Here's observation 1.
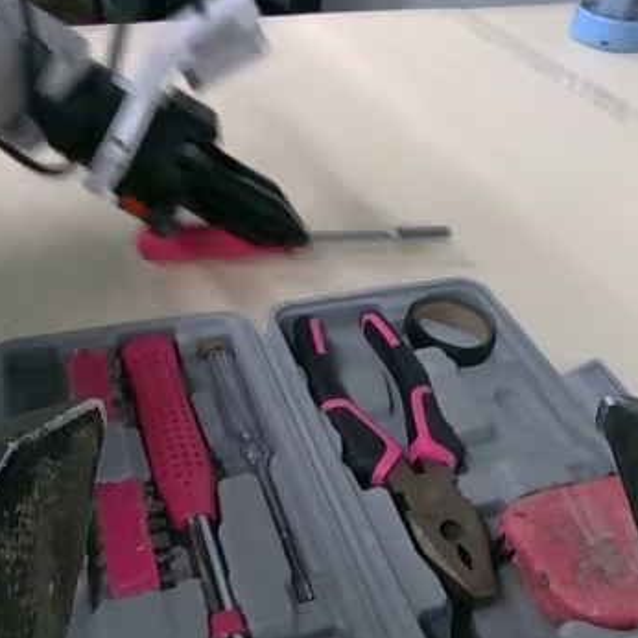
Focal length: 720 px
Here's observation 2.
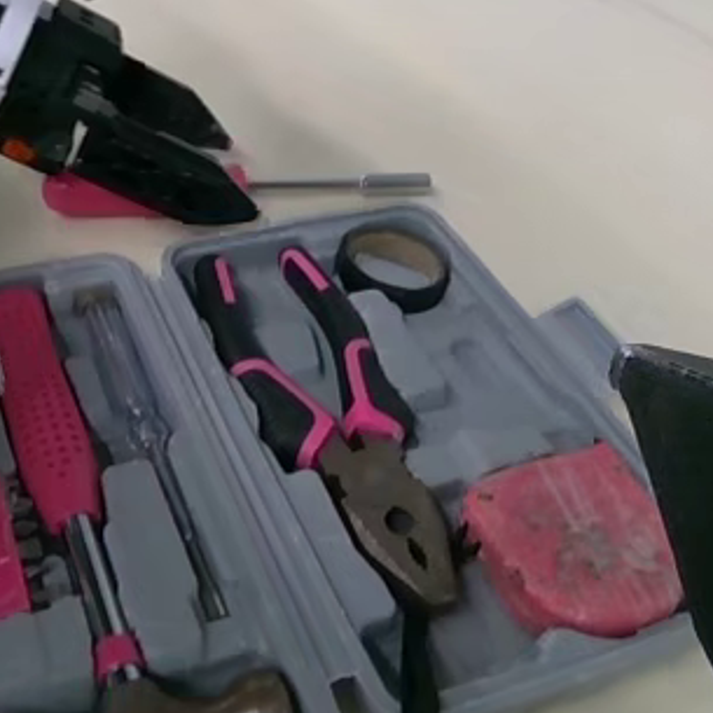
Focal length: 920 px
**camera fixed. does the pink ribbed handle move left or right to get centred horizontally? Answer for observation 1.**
right

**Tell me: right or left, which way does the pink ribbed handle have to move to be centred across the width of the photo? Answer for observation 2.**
right

